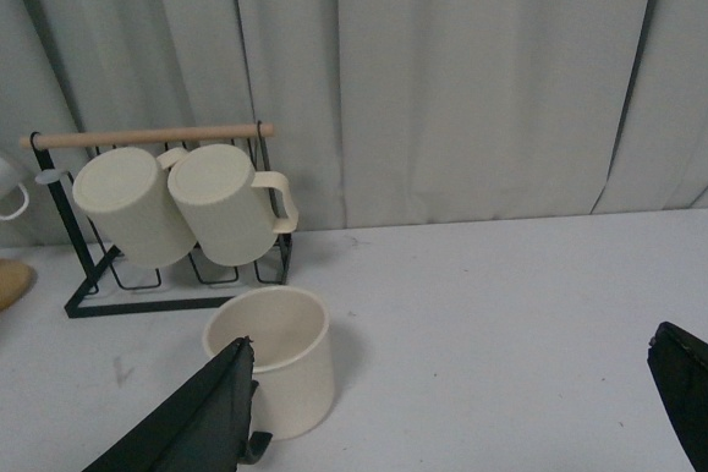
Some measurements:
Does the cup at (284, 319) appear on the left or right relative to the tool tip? left
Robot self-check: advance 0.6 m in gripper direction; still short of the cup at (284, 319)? no
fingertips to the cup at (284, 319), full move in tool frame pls left 0.103 m, down 0.210 m, forward 0.253 m
